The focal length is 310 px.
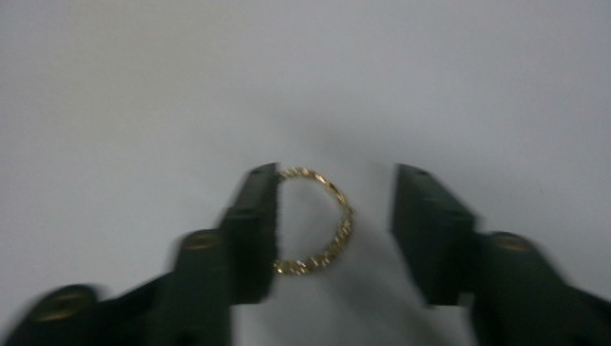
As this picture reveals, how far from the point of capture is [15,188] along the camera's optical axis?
0.495 feet

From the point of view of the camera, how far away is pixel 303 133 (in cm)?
14.5

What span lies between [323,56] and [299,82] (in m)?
0.02

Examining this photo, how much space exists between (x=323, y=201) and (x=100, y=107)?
0.13 m

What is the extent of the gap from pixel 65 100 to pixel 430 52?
0.20 m

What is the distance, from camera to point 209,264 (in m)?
0.06

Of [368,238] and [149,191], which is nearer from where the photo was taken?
[368,238]

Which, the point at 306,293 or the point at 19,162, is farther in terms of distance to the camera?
the point at 19,162

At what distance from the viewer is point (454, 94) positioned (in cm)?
14.4

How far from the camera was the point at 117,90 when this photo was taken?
0.17 m

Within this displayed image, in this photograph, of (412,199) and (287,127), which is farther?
(287,127)

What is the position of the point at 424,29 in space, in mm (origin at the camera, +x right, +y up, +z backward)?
(63, 75, -164)

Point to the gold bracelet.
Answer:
(317, 219)

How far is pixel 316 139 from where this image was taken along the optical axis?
143 millimetres

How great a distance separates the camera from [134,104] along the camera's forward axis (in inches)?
6.50

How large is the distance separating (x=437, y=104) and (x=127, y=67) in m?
0.17

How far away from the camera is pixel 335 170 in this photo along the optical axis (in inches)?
5.31

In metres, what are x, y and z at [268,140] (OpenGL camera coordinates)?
(-0.017, 0.015, -0.146)
